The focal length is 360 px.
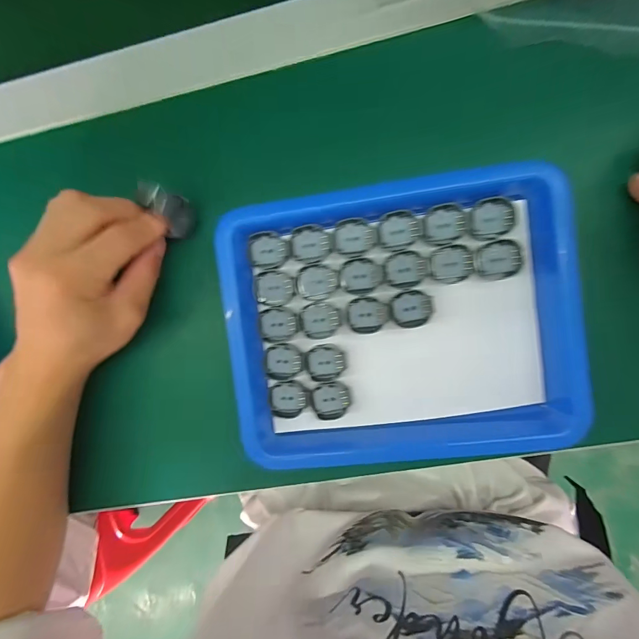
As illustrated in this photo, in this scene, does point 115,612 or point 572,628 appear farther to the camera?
point 115,612

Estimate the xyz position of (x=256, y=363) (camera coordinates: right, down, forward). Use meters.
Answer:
(-0.043, 0.030, 0.247)

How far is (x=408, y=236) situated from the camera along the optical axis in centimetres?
23.8

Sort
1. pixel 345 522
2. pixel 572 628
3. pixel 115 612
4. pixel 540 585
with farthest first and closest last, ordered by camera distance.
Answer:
pixel 115 612 → pixel 345 522 → pixel 540 585 → pixel 572 628

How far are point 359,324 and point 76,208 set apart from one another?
19.0 centimetres

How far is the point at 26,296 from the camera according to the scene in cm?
20.5

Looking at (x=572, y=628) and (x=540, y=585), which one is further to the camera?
(x=540, y=585)

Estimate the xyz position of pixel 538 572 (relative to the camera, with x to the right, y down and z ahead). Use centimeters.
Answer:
(14.3, 16.5, 23.6)

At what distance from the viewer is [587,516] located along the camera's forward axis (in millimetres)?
373

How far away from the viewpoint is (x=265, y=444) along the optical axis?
245mm

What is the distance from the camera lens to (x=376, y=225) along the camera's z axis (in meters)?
0.238

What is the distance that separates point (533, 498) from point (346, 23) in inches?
15.98

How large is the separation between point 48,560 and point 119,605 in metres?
1.251

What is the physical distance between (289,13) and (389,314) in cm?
21.5

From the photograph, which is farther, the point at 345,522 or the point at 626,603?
the point at 345,522

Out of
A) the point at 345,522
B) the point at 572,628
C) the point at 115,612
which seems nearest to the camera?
the point at 572,628

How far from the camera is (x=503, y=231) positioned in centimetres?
23.1

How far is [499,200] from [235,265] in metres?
0.174

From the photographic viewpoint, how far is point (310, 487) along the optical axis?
339mm

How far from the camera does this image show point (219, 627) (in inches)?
8.35

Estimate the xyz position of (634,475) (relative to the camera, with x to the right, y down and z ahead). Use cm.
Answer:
(77.4, 38.3, 89.0)

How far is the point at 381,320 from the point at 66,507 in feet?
0.904

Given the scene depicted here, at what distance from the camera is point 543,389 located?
23.9 cm
